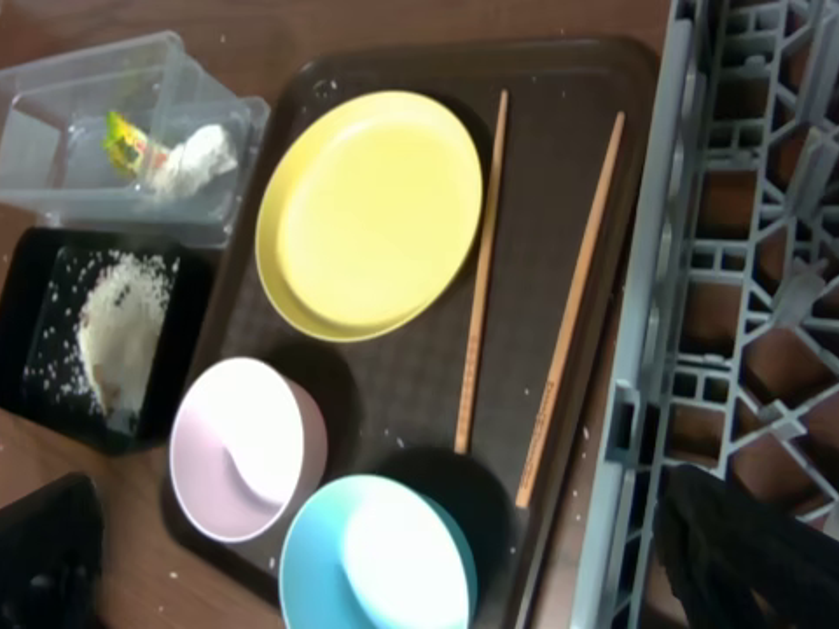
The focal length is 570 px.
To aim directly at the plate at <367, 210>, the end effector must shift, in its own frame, down.
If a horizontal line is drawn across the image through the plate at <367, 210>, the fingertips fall below it.
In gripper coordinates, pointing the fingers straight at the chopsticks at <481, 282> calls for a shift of 68 mm right and 60 mm down.
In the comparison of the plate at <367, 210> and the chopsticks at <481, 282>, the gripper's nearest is the chopsticks.
